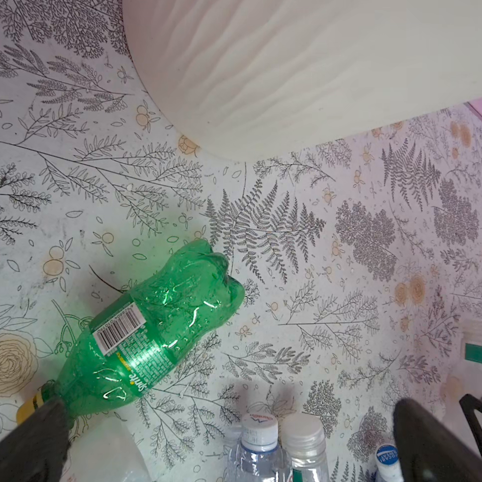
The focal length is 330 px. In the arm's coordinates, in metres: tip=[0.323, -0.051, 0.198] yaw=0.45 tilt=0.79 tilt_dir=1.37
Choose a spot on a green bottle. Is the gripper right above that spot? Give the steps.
Green bottle: pixel (145, 332)
Going straight down, the gripper lands at: (115, 340)
Offset right in the picture ≈ 0.018 m
Offset up in the picture ≈ 0.005 m
Picture right, in the arm's axes = (cos(yaw), sin(yaw)) = (cos(0.45), sin(0.45)) = (0.900, 0.435)
Picture up, in the arm's axes = (-sin(yaw), cos(yaw)) = (-0.435, 0.900)
Move = offset right * picture right + offset up * picture up = 0.018 * (0.900, 0.435) + 0.005 * (-0.435, 0.900) = (0.014, 0.012) m
Goal = tip + move = (0.323, -0.051) + (0.014, 0.012) = (0.337, -0.039) m
Length of the move = sqrt(0.014^2 + 0.012^2) = 0.018 m
Lined up (within 0.02 m)? 0.018 < 0.02, so yes
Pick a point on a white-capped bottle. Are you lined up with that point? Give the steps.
White-capped bottle: pixel (302, 429)
Going straight down, the gripper lands at: (115, 340)
Offset right in the picture ≈ 0.178 m
Offset up in the picture ≈ -0.095 m
Picture right, in the arm's axes = (cos(yaw), sin(yaw)) = (cos(0.45), sin(0.45)) = (0.900, 0.435)
Picture up, in the arm's axes = (-sin(yaw), cos(yaw)) = (-0.435, 0.900)
Move = offset right * picture right + offset up * picture up = 0.178 * (0.900, 0.435) + (-0.095) * (-0.435, 0.900) = (0.202, -0.008) m
Goal = tip + move = (0.323, -0.051) + (0.202, -0.008) = (0.525, -0.059) m
Length of the move = sqrt(0.202^2 + (-0.008)^2) = 0.202 m
Lined up (within 0.02 m)? 0.202 >= 0.02, so no
